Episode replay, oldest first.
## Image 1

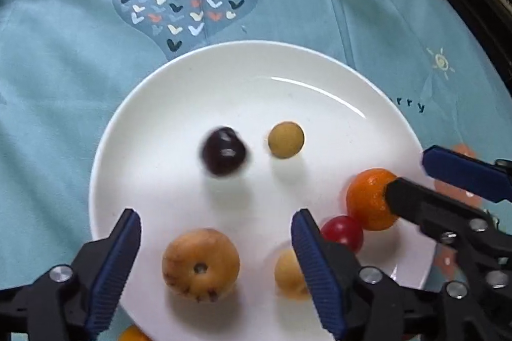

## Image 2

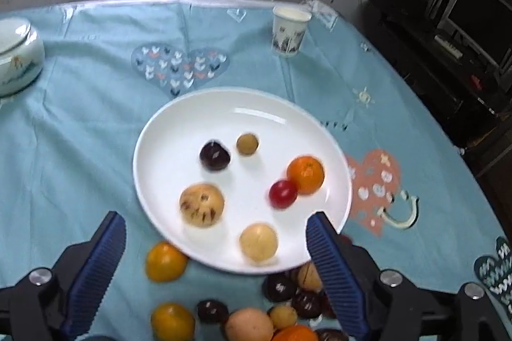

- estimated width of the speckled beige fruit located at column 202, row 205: 4.4 cm
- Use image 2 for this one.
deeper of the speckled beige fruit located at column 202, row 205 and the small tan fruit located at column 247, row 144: the small tan fruit
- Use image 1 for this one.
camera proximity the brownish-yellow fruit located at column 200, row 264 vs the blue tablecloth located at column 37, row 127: the brownish-yellow fruit
